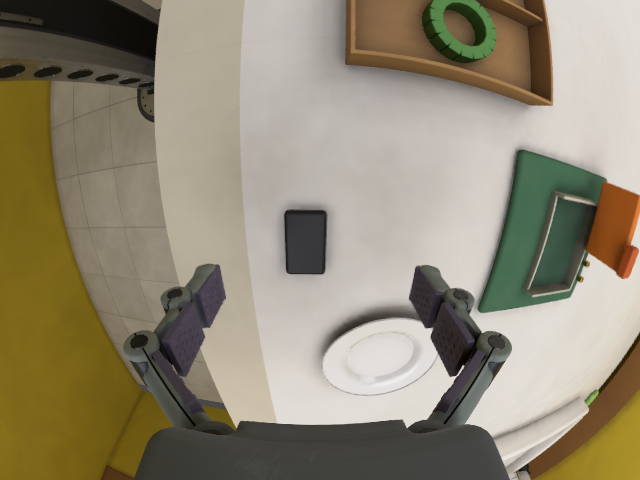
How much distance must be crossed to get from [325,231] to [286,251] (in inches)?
1.26

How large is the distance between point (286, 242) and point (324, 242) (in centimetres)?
2.7

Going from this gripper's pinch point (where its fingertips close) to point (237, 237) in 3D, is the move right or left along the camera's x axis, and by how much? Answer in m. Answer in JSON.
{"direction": "left", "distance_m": 0.062}

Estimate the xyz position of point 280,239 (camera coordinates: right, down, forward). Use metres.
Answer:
(-0.029, 0.000, 0.192)

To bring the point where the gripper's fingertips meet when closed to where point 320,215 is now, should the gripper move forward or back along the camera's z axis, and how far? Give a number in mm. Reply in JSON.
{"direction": "forward", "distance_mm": 37}

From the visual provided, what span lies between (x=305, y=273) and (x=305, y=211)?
0.05 m

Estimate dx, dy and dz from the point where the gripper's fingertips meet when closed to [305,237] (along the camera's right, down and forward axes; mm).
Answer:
(-9, -25, 44)

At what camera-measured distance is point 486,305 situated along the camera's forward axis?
21.1 cm

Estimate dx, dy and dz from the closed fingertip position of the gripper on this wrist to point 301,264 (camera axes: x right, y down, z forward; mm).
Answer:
(-13, -5, 52)

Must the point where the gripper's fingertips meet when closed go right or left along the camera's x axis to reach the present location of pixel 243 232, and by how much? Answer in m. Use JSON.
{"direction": "left", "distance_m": 0.057}

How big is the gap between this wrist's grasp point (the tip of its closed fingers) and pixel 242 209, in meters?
0.08

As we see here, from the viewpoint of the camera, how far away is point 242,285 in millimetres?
208

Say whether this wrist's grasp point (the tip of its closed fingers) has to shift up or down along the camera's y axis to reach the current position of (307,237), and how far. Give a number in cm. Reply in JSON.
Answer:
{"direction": "up", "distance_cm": 2.5}

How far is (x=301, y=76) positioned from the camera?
146mm

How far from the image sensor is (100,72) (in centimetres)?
30.6

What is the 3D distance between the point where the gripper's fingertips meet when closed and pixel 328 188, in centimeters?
7.1

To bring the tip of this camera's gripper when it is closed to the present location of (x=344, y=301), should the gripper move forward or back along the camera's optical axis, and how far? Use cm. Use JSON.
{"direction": "forward", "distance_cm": 7.7}

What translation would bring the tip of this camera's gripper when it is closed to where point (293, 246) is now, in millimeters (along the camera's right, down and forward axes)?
(-18, -19, 46)

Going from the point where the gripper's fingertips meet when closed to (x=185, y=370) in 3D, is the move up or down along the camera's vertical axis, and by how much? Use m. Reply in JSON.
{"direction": "down", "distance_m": 0.030}

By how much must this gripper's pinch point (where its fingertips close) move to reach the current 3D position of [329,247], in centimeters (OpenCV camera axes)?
(0.8, -1.8, 5.7)
